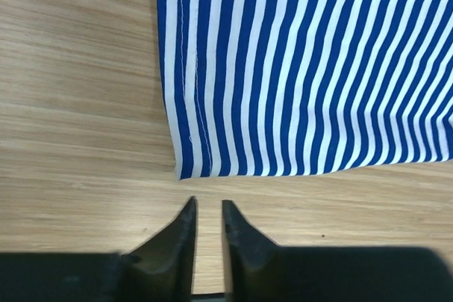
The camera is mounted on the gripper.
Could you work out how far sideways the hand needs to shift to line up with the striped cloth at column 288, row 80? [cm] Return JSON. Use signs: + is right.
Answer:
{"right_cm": 4.0}
